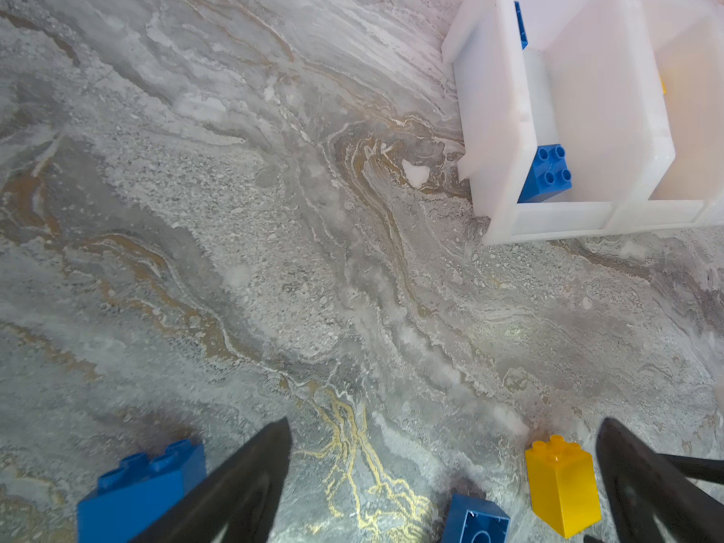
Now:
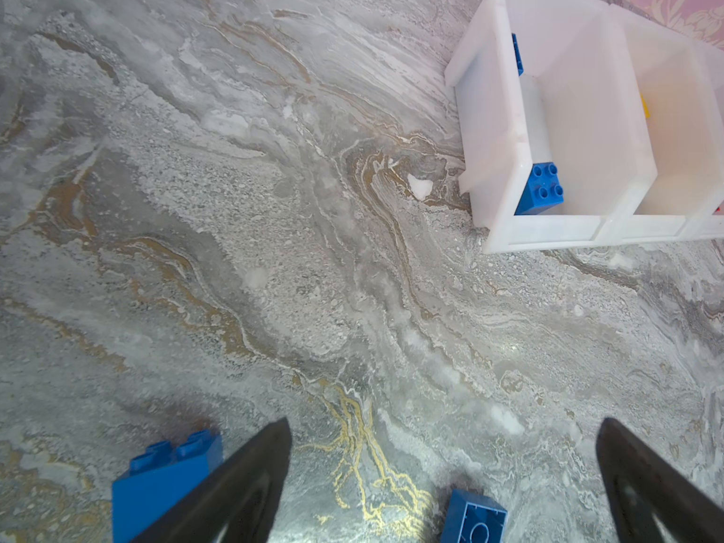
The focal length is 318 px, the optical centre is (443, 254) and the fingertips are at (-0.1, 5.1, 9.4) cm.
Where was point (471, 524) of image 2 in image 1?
[472, 533]
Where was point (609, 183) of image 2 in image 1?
[621, 166]
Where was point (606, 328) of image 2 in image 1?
[616, 322]
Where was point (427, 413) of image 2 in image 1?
[426, 415]
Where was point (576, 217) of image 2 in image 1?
[585, 204]
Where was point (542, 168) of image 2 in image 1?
[548, 151]
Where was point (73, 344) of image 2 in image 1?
[38, 351]
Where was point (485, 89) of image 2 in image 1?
[485, 64]
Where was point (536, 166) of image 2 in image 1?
[542, 148]
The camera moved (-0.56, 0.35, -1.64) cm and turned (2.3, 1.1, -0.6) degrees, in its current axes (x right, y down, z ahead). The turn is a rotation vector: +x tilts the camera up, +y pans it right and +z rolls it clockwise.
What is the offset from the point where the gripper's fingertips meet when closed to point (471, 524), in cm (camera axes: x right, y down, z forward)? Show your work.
Same point in image 1: (472, 533)
Lens distortion: small
Corrected for the turn = (472, 533) rotated by (-2.3, -1.1, 0.6) degrees = (464, 556)
Shift in y = 556 - 524 = 32 px
Pixels from centre = 556 - 254 = 302 px
Depth = (focal length × move down - pixels from centre × move ahead) / shift = (318 × 0.35 - 302 × (-1.64)) / 32 = (111.3 - (-495.28)) / 32 = 606.58 / 32 = 19.0 cm
Right of the camera ≈ 1.7 cm
Down from the camera ≈ 15.1 cm
From the fingertips = (right, down, depth) - fingertips = (1.7, 15.1, 19.0) - (-0.1, 5.1, 9.4) = (1.8, 10.0, 9.6) cm
Between the fingers? no
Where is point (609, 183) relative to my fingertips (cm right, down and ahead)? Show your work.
Same point in image 1: (621, 166)
Lens distortion: small
Corrected for the turn = (621, 166) rotated by (-2.3, -1.1, 0.6) degrees = (612, 182)
Shift in x = 612 - 609 = 3 px, too small to triangulate
Depth by eye ≈ 25.7 cm
Right of the camera ≈ 13.4 cm
Down from the camera ≈ -5.4 cm
From the fingertips = (right, down, depth) - fingertips = (13.4, -5.4, 25.7) - (-0.1, 5.1, 9.4) = (13.5, -10.5, 16.3) cm
Between the fingers? no
